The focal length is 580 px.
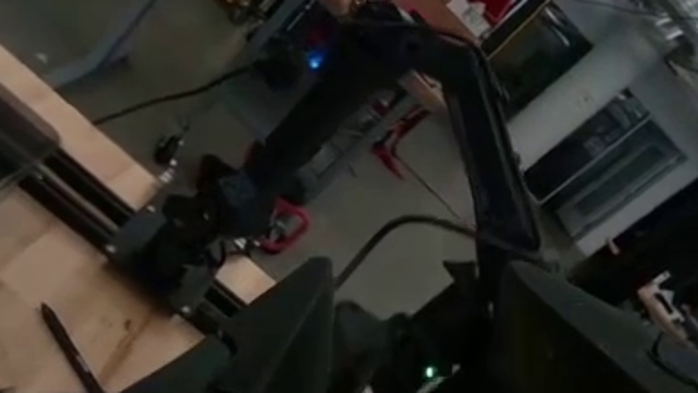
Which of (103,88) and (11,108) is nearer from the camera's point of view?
(11,108)

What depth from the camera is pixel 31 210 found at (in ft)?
2.10

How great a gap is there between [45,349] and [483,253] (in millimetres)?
408

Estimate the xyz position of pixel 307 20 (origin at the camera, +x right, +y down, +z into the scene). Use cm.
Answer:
(-15.8, -67.9, 224.2)

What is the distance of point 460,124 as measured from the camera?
51.6 centimetres

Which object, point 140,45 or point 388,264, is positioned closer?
point 140,45

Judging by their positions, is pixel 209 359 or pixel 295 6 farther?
pixel 295 6

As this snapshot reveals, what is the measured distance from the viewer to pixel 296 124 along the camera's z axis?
1.949 ft

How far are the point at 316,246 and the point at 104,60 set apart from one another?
1298 millimetres

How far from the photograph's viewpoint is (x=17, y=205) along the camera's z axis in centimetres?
62.9

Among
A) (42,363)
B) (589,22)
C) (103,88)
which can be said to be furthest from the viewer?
(589,22)

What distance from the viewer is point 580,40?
4.83 m

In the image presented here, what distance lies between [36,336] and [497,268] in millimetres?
424

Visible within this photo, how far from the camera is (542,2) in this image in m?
4.54

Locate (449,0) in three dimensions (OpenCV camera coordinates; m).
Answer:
(0.482, -0.937, 2.752)

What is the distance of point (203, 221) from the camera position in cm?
64.9

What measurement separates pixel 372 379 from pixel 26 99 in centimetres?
56.3

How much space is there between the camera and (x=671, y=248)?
1.940ft

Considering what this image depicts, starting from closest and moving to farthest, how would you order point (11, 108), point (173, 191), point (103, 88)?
point (11, 108) < point (173, 191) < point (103, 88)

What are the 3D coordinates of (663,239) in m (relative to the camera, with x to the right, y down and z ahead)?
(0.329, 0.045, 0.594)

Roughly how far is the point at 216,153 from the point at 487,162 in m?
2.32

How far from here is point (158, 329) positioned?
25.95 inches

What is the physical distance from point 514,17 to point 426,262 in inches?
84.96
